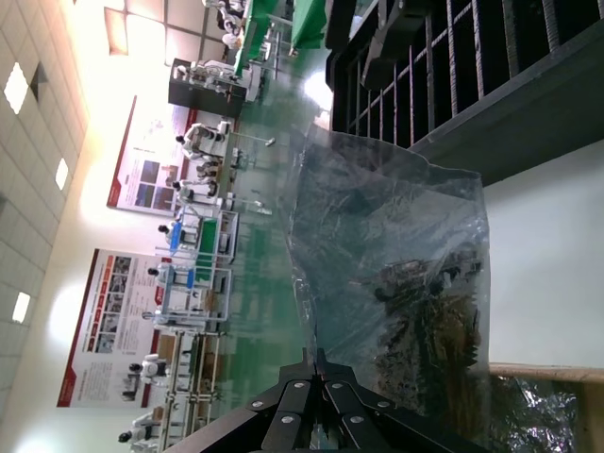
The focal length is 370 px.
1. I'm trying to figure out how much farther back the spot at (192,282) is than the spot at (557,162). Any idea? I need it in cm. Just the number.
611
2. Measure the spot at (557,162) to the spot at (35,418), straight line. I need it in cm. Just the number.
827
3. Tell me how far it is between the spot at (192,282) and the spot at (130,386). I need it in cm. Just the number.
241
